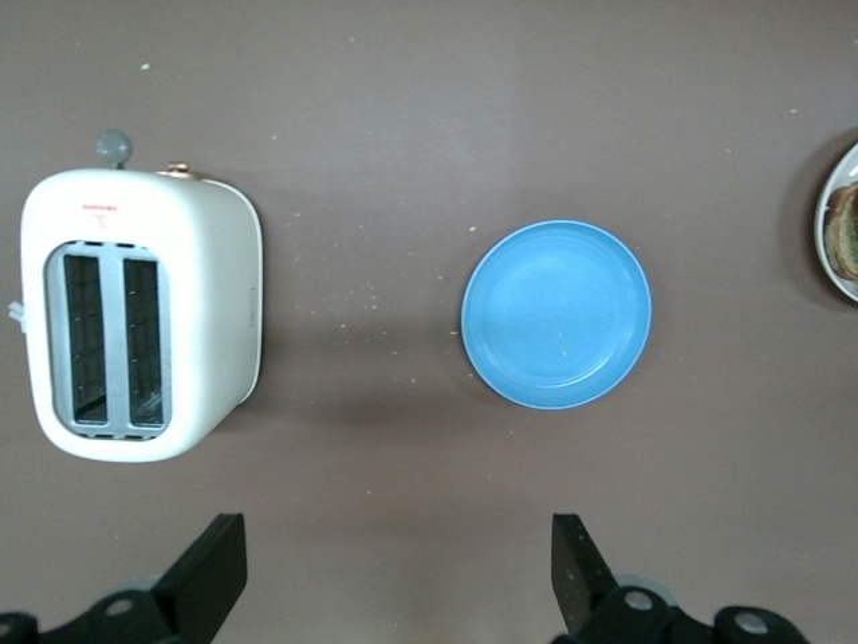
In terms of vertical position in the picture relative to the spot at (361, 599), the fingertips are further up.
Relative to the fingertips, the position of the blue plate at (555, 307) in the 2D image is higher.
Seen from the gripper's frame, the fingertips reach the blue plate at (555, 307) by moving 13.9 centimeters right, 4.9 centimeters up and 39.3 centimeters forward.
